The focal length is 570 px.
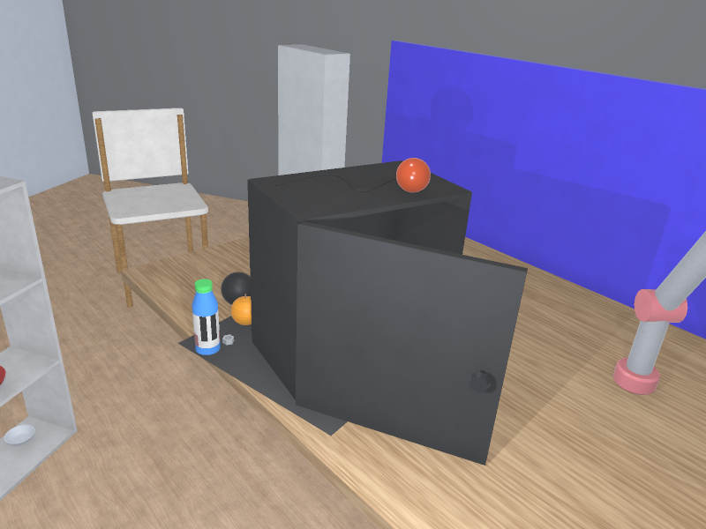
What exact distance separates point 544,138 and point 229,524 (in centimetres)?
139.9

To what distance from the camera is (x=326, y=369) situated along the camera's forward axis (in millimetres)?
893

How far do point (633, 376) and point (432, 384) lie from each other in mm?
431

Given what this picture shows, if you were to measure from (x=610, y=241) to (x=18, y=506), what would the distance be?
182.5 cm

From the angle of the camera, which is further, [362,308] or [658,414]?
[658,414]

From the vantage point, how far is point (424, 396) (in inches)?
33.16

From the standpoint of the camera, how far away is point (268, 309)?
99.4 cm

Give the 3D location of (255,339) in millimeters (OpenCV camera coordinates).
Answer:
(-186, 142, 1088)

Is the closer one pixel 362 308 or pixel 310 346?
pixel 362 308

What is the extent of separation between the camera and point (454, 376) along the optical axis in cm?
80.9

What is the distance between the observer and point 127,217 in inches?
101.44

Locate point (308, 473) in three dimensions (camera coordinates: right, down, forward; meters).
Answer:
(-0.148, 0.695, 1.898)

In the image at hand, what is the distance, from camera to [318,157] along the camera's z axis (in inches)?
113.54

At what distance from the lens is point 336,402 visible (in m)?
0.913

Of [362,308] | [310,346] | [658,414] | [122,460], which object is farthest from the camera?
[122,460]

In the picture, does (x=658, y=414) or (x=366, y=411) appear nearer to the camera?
(x=366, y=411)

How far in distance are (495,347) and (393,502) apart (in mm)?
256

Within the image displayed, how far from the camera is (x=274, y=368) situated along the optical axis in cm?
102.8

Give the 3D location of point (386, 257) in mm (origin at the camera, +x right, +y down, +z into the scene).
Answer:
(46, -10, 772)

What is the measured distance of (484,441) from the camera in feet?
2.738

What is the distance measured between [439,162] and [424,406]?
37.02 inches

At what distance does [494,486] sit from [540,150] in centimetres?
85.7

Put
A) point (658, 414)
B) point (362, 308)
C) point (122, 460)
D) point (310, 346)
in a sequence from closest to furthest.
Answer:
point (362, 308), point (310, 346), point (658, 414), point (122, 460)
